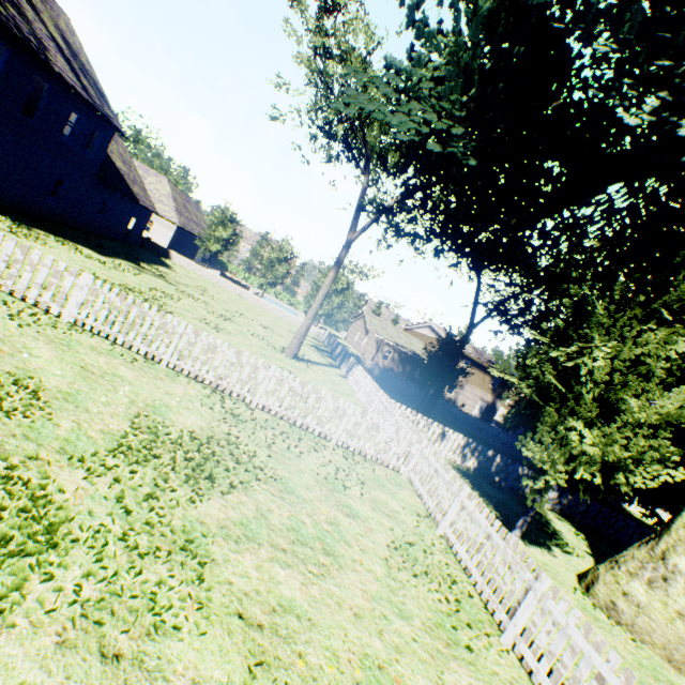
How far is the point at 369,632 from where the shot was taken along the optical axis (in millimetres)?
4359

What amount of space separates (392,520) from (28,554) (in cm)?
610

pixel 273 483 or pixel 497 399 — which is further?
pixel 497 399

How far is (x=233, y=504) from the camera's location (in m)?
5.29

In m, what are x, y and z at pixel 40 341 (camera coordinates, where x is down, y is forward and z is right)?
(-0.01, 6.86, -6.06)

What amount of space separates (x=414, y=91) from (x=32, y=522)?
16.5 metres

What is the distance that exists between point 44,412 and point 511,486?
1707 cm

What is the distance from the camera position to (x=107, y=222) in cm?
2598

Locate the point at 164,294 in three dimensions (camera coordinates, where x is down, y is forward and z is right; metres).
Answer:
(-2.39, 17.17, -8.93)

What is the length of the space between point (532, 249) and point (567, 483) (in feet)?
32.4

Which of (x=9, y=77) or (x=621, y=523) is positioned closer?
(x=9, y=77)

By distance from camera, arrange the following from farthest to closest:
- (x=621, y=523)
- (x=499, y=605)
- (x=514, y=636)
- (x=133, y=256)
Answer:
(x=133, y=256), (x=621, y=523), (x=499, y=605), (x=514, y=636)

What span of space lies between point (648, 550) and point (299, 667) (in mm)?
9991

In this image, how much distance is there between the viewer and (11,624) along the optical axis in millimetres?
2660

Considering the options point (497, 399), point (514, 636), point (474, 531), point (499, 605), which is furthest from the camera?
point (497, 399)

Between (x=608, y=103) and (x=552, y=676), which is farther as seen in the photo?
(x=608, y=103)

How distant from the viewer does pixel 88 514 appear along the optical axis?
3.89m

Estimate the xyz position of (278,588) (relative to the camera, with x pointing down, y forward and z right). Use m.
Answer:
(3.07, 4.28, -0.80)

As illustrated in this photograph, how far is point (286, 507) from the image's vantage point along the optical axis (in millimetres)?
5895

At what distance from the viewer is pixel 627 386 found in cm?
778

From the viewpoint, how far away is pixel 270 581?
14.1 feet

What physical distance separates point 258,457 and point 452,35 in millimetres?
16682

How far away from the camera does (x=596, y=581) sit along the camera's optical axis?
8.85 m
